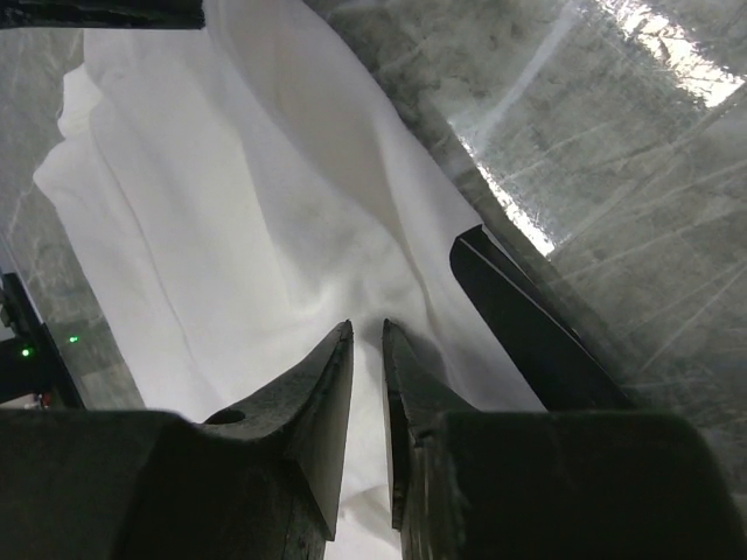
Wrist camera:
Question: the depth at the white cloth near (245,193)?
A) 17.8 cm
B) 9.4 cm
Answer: A

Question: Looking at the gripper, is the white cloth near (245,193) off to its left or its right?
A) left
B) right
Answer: A

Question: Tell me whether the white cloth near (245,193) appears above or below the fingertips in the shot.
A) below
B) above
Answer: B

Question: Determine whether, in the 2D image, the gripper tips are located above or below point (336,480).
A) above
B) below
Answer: A

